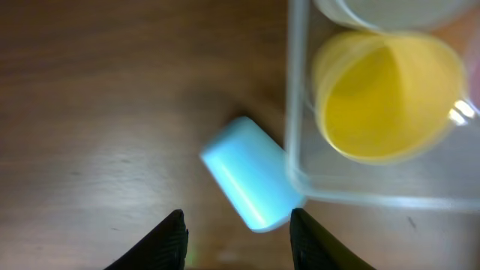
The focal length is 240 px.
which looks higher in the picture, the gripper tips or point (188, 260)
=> the gripper tips
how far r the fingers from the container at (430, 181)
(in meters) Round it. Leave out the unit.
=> 0.26
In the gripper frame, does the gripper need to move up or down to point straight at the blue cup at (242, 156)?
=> down
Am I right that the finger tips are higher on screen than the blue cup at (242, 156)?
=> no
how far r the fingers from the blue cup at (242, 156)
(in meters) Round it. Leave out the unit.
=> 0.11
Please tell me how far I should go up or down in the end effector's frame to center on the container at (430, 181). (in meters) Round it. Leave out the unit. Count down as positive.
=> 0.08
